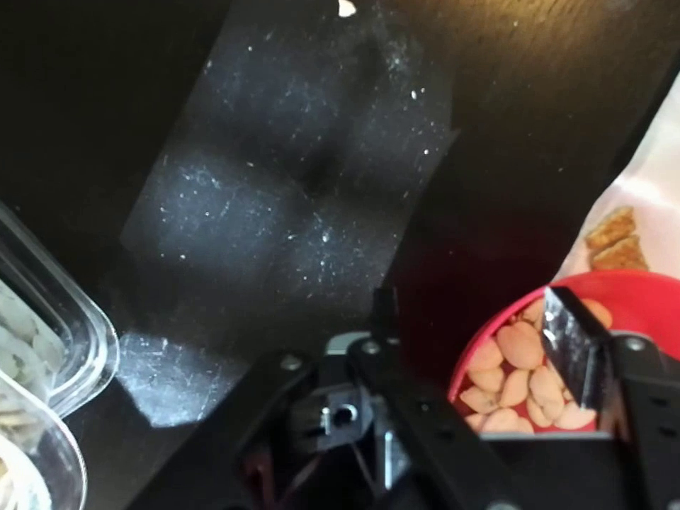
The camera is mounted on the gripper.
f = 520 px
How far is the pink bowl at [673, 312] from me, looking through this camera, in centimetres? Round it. I'd say 19 cm.
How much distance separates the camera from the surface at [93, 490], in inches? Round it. It's about 8 in away.
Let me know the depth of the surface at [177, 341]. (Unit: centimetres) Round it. It's about 19 cm away.
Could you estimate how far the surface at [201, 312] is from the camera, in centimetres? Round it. Roughly 19 cm from the viewpoint.
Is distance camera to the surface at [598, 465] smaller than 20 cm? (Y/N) Y
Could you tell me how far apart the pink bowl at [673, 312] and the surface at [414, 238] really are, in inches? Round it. Straight line: 4 in.
